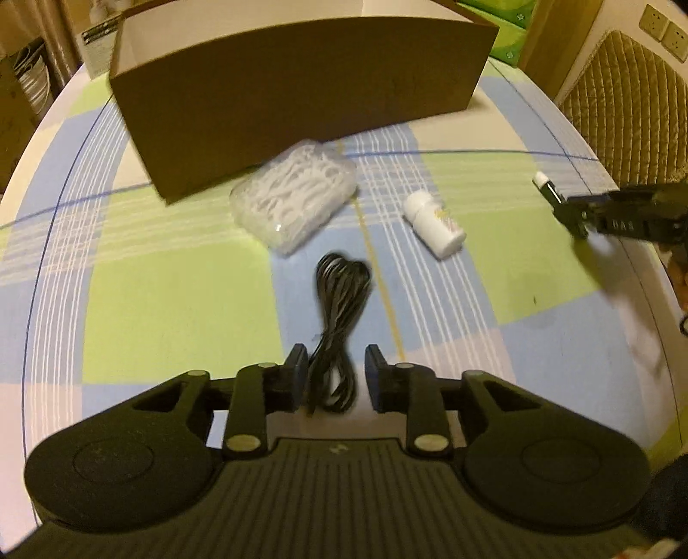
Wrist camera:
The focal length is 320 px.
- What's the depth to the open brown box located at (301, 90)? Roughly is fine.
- ~8in.
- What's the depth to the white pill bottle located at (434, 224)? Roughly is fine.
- ~8in.
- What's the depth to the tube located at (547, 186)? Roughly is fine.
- ~10in.
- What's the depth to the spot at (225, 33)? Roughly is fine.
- ~12in.
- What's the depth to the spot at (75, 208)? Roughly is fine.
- ~9in.
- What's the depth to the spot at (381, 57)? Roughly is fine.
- ~8in.
